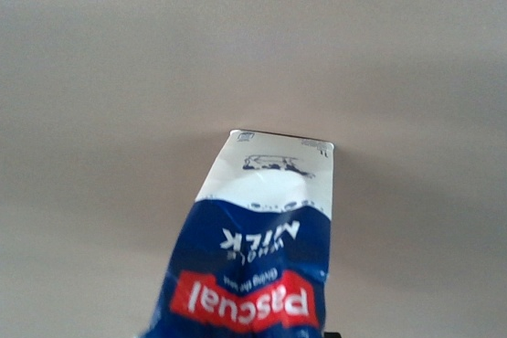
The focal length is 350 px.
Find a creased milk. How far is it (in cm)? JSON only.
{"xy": [249, 264], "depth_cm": 13.3}
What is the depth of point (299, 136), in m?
0.247
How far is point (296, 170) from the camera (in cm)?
18.4
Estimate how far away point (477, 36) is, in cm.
20.4
